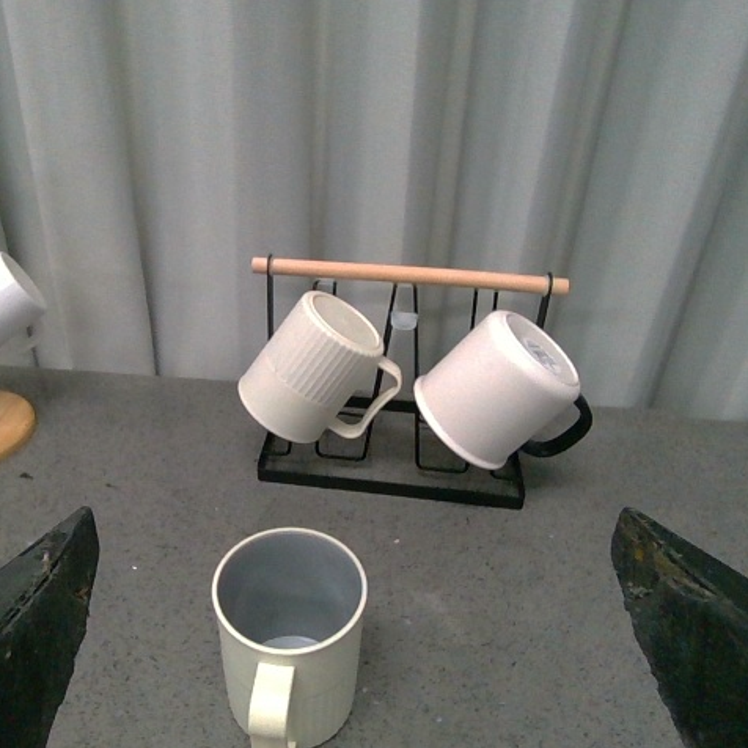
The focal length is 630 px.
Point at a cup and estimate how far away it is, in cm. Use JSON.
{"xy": [286, 634], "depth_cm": 40.7}
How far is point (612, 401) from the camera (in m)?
0.66
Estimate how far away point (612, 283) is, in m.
0.61
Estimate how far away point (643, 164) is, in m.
0.55
